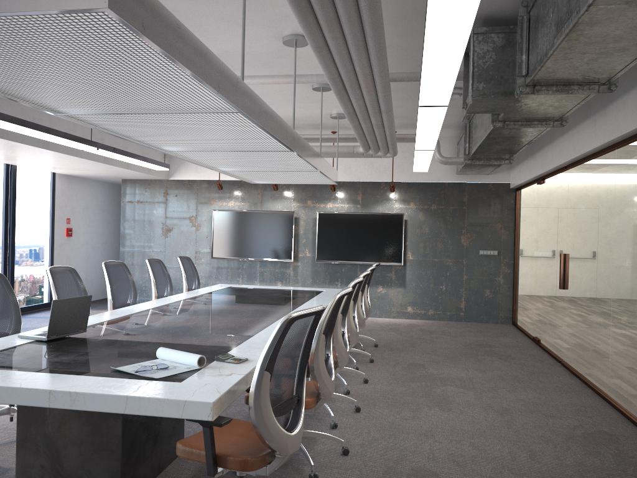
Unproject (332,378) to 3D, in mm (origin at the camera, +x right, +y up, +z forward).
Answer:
(95, -941, 3734)

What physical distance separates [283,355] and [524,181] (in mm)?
7060

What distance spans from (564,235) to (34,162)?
25.7 feet

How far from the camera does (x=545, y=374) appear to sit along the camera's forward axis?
6.22m

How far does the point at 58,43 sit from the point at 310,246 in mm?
8195

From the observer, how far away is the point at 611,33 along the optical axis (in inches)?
121

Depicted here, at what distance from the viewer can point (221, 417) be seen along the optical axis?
2.59 metres

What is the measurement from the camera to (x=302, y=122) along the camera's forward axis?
9024 mm

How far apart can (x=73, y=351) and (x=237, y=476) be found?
128cm

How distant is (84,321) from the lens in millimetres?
4016

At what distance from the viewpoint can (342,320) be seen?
15.8ft

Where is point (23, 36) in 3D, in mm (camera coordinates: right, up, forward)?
(-1240, 853, 2323)

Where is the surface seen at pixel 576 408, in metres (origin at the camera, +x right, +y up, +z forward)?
(2.34, -1.54, 5.00)

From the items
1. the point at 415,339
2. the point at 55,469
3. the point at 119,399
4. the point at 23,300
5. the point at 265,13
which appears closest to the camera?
the point at 119,399

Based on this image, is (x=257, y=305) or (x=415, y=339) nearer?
(x=257, y=305)

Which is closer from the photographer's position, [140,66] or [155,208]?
[140,66]

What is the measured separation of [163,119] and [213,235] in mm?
6777

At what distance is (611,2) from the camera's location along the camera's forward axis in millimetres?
2682

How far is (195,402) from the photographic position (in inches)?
97.8

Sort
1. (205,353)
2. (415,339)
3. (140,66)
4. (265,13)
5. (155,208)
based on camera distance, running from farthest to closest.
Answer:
(155,208)
(415,339)
(265,13)
(205,353)
(140,66)

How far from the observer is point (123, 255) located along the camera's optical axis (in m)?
11.1

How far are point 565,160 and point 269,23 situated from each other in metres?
3.83

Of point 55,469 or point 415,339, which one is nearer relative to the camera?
point 55,469
